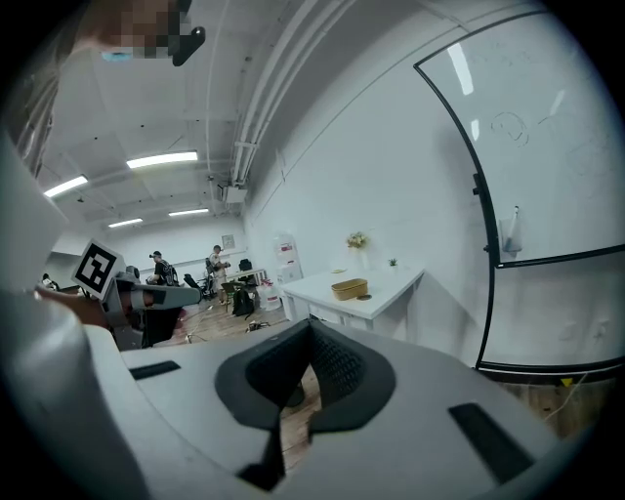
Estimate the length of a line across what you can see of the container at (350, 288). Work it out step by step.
Actual size ≈ 16.4 cm
Edge pixels: (334, 293), (368, 285)
Apparent size = sqrt((368 - 334)^2 + (293 - 285)^2) = 35 px
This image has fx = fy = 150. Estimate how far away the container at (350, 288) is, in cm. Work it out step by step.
Depth = focal length * actual size / apparent size = 150 * 16.4 / 35 = 70.3 cm
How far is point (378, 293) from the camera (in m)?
0.619
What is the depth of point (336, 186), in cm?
129.6
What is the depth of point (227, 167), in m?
3.068
